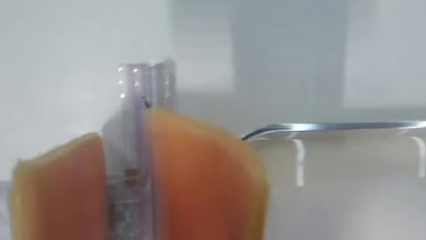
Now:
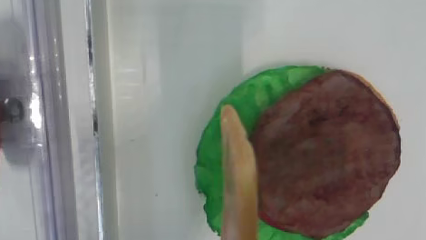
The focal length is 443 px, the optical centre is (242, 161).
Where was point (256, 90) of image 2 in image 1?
out of view
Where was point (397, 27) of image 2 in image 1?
out of view
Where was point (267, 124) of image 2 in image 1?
out of view
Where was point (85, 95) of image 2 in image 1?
out of view
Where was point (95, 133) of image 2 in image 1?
out of view
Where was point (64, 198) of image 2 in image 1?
out of view
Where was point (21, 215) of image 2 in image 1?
out of view
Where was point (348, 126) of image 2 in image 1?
out of view
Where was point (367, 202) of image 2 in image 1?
out of view
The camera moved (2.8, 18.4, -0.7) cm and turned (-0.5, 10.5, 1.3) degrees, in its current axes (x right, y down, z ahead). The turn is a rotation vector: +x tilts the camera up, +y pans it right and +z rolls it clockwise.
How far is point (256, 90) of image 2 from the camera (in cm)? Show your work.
Same point in image 1: out of view, so can't triangulate
Depth by eye: about 24.2 cm
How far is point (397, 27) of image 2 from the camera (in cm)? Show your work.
Same point in image 1: out of view, so can't triangulate
Depth by eye: about 28.0 cm
